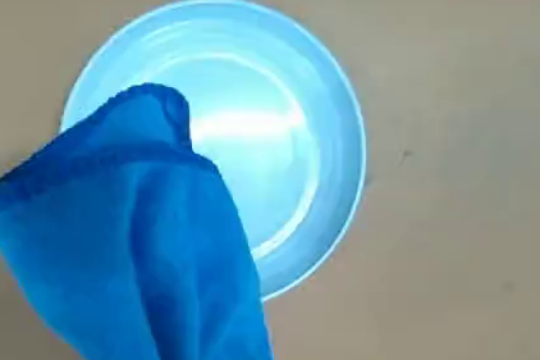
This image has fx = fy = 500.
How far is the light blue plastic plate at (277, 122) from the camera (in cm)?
31.8
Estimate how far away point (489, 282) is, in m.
0.382
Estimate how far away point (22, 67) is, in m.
0.318
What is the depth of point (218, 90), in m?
0.328
